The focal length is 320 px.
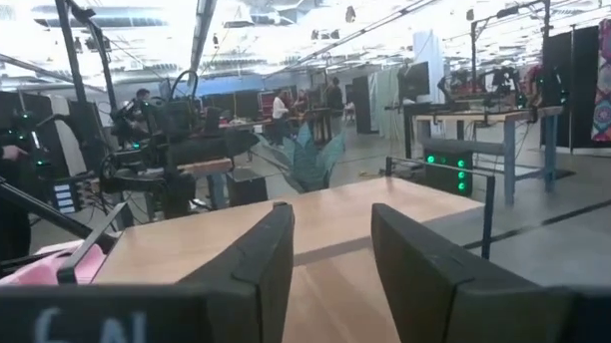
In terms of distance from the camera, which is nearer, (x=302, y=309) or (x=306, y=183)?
(x=302, y=309)

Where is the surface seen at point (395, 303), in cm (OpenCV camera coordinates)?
(2.4, 3.5, 8.6)

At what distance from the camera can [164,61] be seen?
4.246 metres

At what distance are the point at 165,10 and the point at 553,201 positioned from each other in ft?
15.778

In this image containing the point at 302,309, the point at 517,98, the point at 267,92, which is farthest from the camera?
the point at 267,92

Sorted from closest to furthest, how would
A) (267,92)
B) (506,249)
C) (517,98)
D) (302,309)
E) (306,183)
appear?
1. (302,309)
2. (306,183)
3. (506,249)
4. (517,98)
5. (267,92)

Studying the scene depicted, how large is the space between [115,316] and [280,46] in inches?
209.86

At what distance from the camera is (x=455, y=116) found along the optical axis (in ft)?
11.318

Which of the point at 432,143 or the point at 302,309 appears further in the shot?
the point at 432,143

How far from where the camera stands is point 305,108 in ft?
17.093

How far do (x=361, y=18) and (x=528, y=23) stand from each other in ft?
6.721

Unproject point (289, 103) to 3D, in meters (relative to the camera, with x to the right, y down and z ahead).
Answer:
(-0.264, -1.095, 5.189)

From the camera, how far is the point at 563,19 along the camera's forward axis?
3714 mm

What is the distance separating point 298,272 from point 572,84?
481.3 centimetres

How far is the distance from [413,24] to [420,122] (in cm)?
146.0

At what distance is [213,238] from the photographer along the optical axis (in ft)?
1.194

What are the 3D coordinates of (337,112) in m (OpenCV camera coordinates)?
(0.510, -0.934, 5.096)

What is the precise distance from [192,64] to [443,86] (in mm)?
3264

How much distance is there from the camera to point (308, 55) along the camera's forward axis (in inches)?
197.70

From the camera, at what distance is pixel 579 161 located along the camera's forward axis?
4494 mm

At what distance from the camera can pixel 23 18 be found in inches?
137.67

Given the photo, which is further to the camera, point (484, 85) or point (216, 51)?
point (216, 51)

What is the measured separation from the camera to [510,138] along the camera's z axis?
10.505ft
